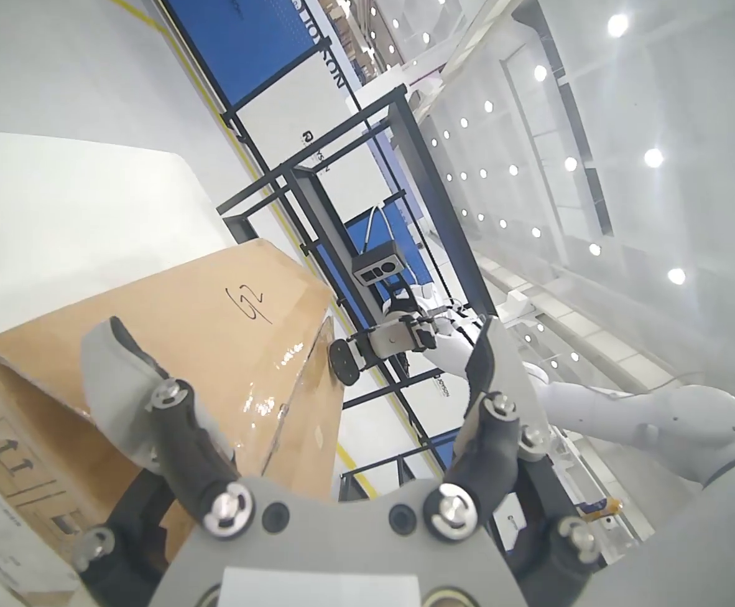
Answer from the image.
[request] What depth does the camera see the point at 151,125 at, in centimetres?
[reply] roughly 156.9 centimetres
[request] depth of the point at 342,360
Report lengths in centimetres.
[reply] roughly 36.5 centimetres
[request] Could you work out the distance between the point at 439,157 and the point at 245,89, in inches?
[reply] roughly 196.8 inches
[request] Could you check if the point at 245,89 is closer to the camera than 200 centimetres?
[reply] no
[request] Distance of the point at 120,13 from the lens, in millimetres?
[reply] roughly 1663 millimetres
